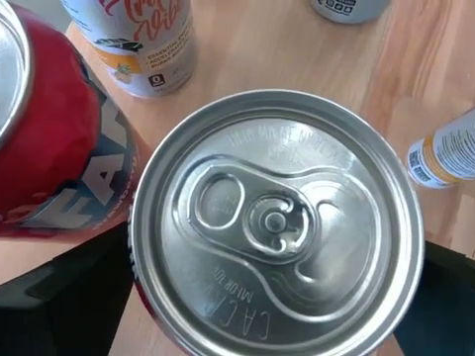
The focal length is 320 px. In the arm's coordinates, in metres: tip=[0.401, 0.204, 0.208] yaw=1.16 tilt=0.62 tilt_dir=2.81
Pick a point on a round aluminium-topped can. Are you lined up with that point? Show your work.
Round aluminium-topped can: at (274, 223)
Going straight down, the gripper lands at: (249, 236)
Error right in the image ~ 0.004 m
Error up in the image ~ 0.000 m
Image right, in the arm's axes = (cos(yaw), sin(yaw)) = (cos(1.16), sin(1.16)) = (0.399, 0.917)
Image up, in the arm's axes = (-sin(yaw), cos(yaw)) = (-0.917, 0.399)
Move = error right * image right + error up * image up = 0.004 * (0.399, 0.917) + 0.000 * (-0.917, 0.399) = (0.002, 0.004) m
New position = tip + move = (0.401, 0.204) + (0.002, 0.004) = (0.403, 0.208) m
Length of the move = sqrt(0.002**2 + 0.004**2) = 0.004 m
Lined up (within 0.02 m)? 0.004 < 0.02, so yes
